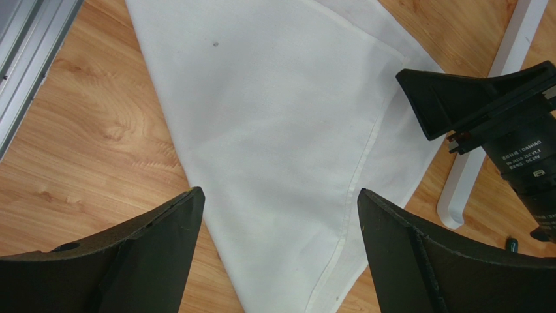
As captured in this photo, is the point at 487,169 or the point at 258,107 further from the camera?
the point at 487,169

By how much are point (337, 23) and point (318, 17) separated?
0.024m

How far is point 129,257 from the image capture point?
7.7 cm

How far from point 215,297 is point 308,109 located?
24.3cm

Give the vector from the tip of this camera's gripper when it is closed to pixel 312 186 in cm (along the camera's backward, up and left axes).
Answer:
(-18.9, -1.5, -3.7)

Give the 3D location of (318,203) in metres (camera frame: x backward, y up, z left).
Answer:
(-0.345, -0.054, -0.044)

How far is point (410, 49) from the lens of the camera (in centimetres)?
34.7

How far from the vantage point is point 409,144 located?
14.62 inches

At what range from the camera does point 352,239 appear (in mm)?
369

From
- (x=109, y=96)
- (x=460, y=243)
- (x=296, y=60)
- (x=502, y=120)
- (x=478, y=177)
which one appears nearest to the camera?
(x=460, y=243)

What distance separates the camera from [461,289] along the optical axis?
2.51 inches

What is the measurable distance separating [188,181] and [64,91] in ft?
0.444

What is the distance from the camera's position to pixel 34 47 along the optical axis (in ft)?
0.782

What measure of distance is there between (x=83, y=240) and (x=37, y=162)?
0.238m

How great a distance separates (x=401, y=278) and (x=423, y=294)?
0.015m

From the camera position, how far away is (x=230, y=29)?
28.0 centimetres

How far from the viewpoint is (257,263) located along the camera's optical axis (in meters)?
0.335

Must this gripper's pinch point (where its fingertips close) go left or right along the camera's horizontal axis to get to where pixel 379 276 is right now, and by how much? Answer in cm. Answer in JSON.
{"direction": "right", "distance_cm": 4.2}

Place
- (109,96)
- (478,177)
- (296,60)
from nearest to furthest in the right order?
(109,96) → (296,60) → (478,177)

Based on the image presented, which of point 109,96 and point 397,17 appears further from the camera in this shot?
point 397,17

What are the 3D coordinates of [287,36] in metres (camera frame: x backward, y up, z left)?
(-0.299, 0.130, -0.005)

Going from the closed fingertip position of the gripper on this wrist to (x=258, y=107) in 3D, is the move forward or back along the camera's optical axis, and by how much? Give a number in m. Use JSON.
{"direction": "forward", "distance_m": 0.153}

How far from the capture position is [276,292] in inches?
13.79

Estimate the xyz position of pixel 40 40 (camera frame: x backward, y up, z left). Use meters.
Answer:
(-0.239, 0.102, 0.208)

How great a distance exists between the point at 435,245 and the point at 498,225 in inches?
19.57

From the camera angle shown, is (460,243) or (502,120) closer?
(460,243)

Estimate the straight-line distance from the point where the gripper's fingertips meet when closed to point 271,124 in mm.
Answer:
172
